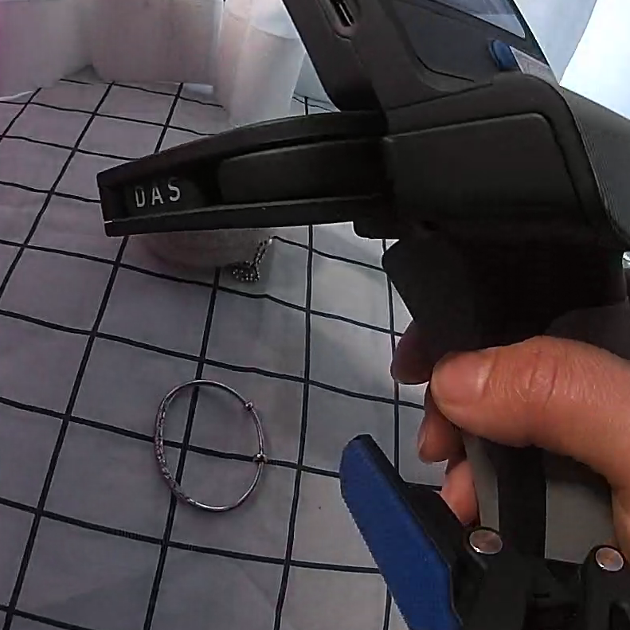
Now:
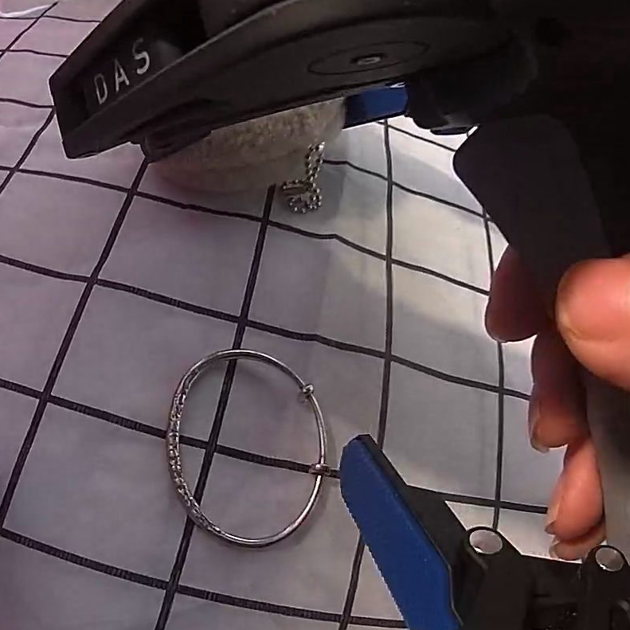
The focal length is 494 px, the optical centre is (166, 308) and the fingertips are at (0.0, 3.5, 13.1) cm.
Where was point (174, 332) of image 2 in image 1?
[155, 369]
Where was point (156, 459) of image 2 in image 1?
[148, 457]
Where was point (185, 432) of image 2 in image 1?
[166, 437]
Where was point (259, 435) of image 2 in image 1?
[217, 437]
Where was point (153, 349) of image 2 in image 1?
[141, 381]
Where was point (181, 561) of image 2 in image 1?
[170, 524]
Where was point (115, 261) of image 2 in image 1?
[109, 318]
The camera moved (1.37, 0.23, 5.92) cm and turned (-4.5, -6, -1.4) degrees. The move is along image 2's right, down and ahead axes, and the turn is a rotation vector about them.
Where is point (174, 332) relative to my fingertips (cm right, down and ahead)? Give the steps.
Match in image 1: (155, 369)
Lens distortion: small
Corrected for the turn = (155, 369) rotated by (4.5, 6, 1.4) degrees = (206, 330)
Disparity in x = 206 - 174 = 32 px
Pixels from centre = 206 - 166 = 40 px
Depth = (focal length * move right - pixels from centre * move ahead) / disparity = (494 * 1.37 - 40 * 5.92) / 32 = (676.78 - 236.8) / 32 = 439.98 / 32 = 13.7 cm
Right of the camera = (x - centre x) * depth / focal length = (174 - 166) * 13.7 / 494 = 0.2 cm
Down from the camera = (y - centre y) * depth / focal length = (332 - 308) * 13.7 / 494 = 0.7 cm
Offset = (right, down, depth) - fingertips = (0.2, 0.7, 13.7) - (0.0, 3.5, 13.1) = (0.2, -2.8, 0.6) cm
Is that point where the fingertips would close? no
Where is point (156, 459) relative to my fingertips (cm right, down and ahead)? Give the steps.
Match in image 1: (148, 457)
Lens distortion: small
Corrected for the turn = (148, 457) rotated by (4.5, 6, 1.4) degrees = (197, 416)
Disparity in y = 416 - 459 = -43 px
Pixels from centre = 416 - 308 = 108 px
Depth = (focal length * move down - pixels from centre * move ahead) / disparity = (494 * 0.23 - 108 * 5.92) / (-43) = (113.62 - 639.36) / (-43) = -525.74 / (-43) = 12.2 cm
Right of the camera ≈ -0.3 cm
Down from the camera ≈ 3.9 cm
Offset = (right, down, depth) - fingertips = (-0.3, 3.9, 12.2) - (0.0, 3.5, 13.1) = (-0.3, 0.4, -0.9) cm
Is that point where the fingertips would close? yes
